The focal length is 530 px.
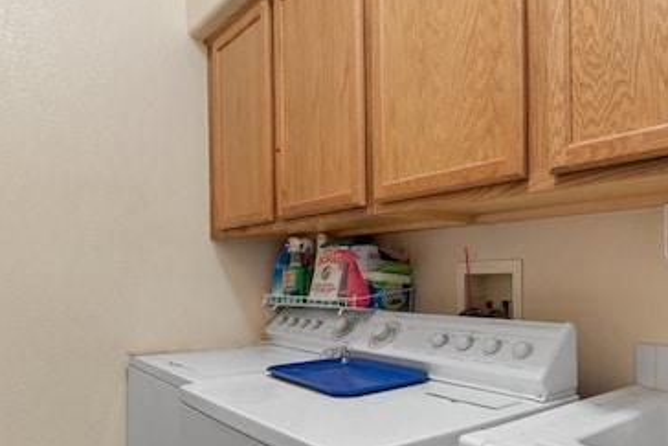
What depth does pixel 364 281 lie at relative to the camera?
1.82 m

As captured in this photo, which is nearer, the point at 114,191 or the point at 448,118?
the point at 448,118

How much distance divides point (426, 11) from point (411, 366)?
2.95 feet

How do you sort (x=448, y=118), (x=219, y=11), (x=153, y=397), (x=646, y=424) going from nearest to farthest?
(x=646, y=424) → (x=448, y=118) → (x=153, y=397) → (x=219, y=11)

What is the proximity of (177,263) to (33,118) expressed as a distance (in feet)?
2.19

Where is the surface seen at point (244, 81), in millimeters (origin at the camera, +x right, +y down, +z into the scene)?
(-305, -501, 2075)

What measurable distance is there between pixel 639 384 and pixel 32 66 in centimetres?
215

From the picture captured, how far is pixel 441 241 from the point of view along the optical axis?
179 cm

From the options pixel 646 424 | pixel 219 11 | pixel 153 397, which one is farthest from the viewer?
pixel 219 11

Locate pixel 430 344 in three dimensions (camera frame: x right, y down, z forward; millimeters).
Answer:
(273, 340, 1446)

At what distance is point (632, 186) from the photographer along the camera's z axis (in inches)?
38.9

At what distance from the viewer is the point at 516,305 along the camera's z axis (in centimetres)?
149

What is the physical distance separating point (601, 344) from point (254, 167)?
51.4 inches

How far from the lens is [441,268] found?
1777 millimetres

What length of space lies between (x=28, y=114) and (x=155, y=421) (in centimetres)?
112

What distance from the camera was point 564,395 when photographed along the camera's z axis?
1.13 m

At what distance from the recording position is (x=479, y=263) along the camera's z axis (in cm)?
162

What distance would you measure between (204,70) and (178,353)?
1.15 metres

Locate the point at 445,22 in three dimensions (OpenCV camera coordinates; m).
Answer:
(0.25, -0.44, 1.23)

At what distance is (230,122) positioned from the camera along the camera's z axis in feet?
7.16

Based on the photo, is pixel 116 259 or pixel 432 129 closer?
pixel 432 129

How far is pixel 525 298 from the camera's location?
4.81 ft

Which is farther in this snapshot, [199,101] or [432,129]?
[199,101]
